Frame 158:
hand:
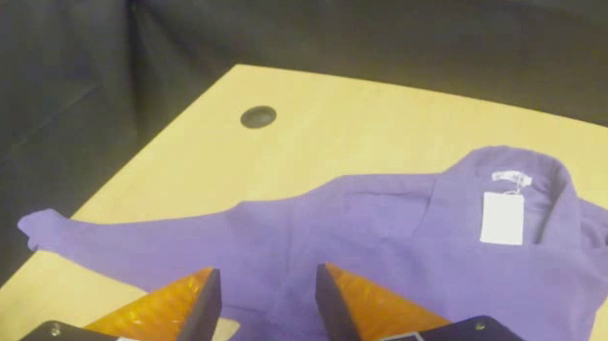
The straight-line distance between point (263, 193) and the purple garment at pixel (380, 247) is 14.9 centimeters.
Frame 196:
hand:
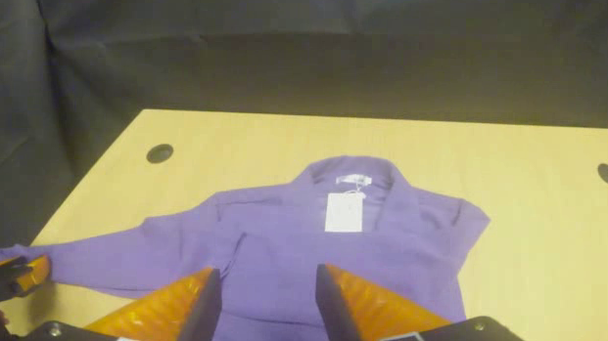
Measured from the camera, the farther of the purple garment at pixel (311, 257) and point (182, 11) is point (182, 11).
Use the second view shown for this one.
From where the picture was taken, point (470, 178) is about 45.0 centimeters away.
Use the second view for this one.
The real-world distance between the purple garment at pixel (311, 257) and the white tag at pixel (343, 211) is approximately 9.0 centimeters.
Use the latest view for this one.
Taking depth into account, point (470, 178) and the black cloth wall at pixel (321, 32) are 36.6 centimeters apart.
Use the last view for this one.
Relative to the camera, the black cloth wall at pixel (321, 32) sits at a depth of 48.3 centimeters.
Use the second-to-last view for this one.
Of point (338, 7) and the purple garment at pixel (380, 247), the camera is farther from point (338, 7).
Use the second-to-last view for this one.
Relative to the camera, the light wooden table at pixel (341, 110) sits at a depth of 46.3 centimeters.
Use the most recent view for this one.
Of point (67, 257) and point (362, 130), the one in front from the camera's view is point (67, 257).
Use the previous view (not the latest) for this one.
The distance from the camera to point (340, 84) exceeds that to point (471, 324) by 43.7 centimeters.
